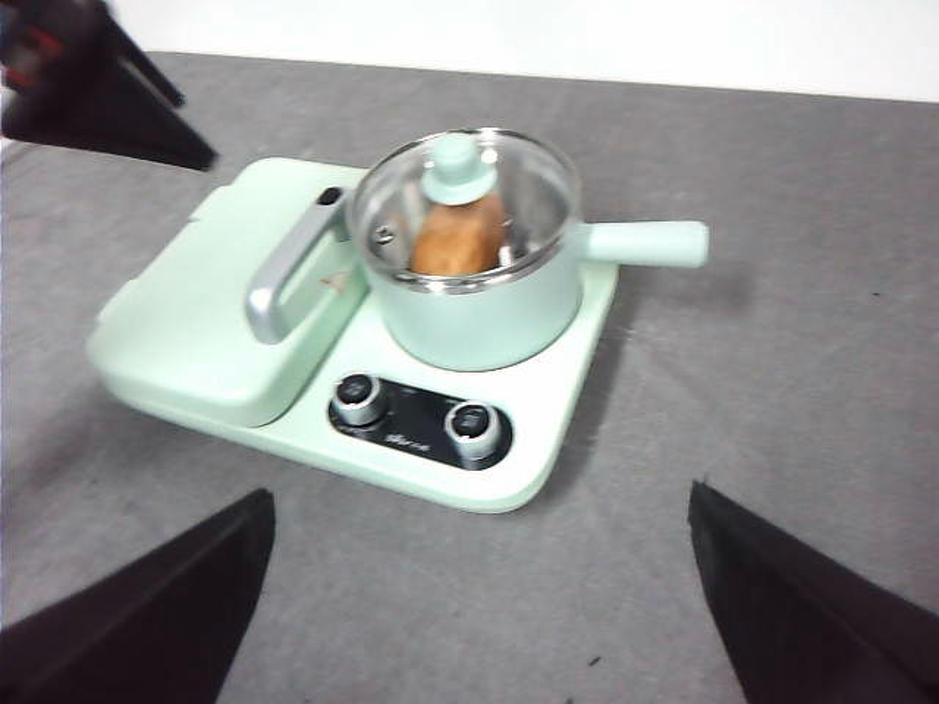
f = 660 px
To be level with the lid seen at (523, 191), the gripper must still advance 38.2 cm.
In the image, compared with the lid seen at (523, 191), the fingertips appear lower.
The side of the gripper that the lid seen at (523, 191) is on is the right.
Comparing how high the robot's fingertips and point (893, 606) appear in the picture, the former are higher.
